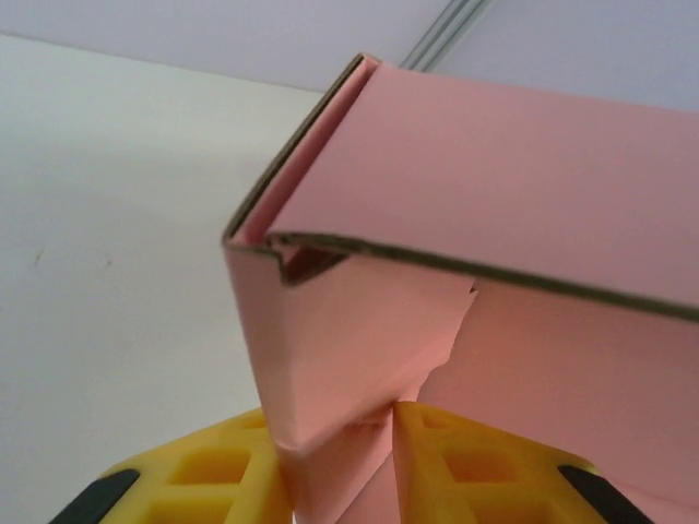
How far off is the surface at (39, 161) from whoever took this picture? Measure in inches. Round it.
It's about 12 in away.
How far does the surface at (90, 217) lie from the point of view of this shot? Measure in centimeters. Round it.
The depth is 30 cm.
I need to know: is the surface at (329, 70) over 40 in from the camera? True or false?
false
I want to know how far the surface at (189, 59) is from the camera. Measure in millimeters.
Roughly 473 mm.
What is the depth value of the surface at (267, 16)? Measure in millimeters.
Close to 478 mm.
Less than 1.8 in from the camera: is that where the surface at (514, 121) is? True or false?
false
